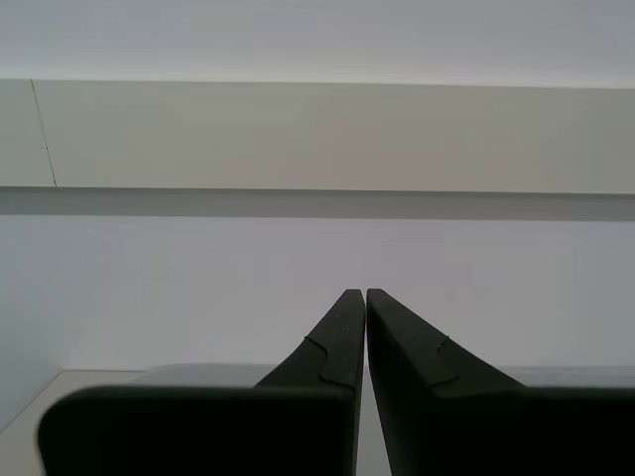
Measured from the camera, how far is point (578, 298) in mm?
524

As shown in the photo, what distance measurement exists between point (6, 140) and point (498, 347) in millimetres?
653

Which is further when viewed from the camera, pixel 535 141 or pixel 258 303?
pixel 258 303

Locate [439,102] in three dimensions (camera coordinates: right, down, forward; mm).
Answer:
(116, -143, 397)

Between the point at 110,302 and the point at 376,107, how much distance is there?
1.403 ft

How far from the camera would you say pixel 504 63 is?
414 mm

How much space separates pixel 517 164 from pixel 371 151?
16.1 centimetres

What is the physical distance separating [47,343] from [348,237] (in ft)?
1.489

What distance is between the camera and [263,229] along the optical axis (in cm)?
48.7

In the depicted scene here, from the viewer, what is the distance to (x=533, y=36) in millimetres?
405

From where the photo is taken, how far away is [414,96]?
395 mm

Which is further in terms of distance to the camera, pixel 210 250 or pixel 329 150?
pixel 210 250

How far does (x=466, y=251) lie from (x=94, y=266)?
1.586 feet

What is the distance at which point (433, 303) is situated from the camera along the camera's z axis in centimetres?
52.4

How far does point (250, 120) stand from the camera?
1.321ft

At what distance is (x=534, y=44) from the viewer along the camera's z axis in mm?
408

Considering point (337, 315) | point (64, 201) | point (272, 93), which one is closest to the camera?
point (337, 315)

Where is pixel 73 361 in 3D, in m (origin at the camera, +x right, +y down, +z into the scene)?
(-0.364, 0.173, 0.556)

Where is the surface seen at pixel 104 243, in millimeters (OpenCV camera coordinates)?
(-282, 2, 492)

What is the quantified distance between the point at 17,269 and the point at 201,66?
36.4cm

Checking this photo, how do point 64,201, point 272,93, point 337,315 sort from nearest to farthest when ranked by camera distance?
point 337,315 < point 272,93 < point 64,201

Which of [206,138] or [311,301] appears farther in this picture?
[311,301]

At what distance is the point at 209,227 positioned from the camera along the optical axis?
0.486 m
